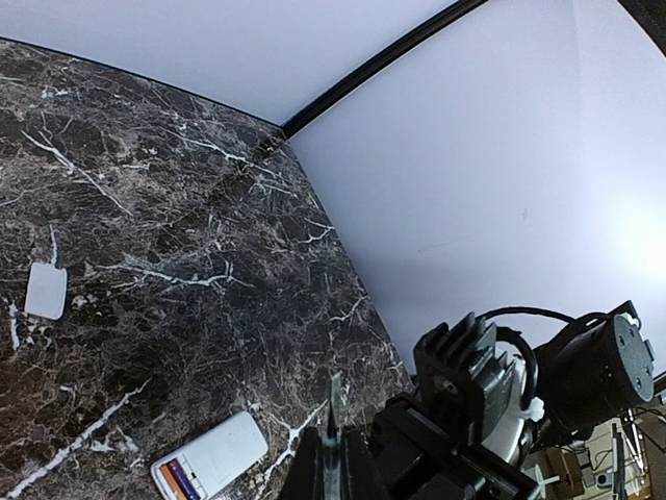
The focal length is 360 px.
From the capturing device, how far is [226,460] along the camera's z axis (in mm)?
292

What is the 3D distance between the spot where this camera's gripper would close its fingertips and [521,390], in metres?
0.085

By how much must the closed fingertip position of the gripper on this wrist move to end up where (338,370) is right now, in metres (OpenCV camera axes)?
(0.021, 0.137, 0.459)

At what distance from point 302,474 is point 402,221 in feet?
2.599

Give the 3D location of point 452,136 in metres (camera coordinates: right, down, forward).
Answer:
(0.296, -0.264, 0.763)

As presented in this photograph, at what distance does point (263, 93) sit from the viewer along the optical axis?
762 millimetres

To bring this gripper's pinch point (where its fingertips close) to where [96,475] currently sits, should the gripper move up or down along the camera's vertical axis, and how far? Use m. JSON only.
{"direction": "down", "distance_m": 0.123}

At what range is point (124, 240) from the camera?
0.347 metres

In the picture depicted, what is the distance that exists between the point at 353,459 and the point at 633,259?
2.725ft

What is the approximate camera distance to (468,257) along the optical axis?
2.481 feet

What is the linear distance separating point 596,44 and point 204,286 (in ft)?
3.140

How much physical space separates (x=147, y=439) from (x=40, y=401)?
0.331 ft

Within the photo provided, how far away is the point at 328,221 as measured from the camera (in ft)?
2.670

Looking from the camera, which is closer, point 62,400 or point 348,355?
point 62,400

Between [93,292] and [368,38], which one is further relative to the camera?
[368,38]

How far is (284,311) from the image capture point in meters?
0.519

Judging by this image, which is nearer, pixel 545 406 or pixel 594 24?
pixel 545 406

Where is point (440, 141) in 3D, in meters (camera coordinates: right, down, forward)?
(0.271, -0.256, 0.776)

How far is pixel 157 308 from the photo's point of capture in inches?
13.52

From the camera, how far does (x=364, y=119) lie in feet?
2.828

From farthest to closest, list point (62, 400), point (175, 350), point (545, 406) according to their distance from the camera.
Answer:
point (175, 350) → point (62, 400) → point (545, 406)

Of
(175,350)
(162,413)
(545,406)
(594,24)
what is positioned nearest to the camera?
(545,406)

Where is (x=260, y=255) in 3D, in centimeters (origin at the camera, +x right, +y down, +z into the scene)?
(-9.7, 0.7, 54.2)

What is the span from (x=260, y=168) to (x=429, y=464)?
0.625 metres

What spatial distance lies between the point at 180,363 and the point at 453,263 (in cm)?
62.7

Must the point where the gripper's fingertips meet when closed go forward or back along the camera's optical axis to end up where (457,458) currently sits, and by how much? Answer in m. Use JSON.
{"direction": "forward", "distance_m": 0.052}

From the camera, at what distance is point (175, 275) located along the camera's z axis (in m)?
0.386
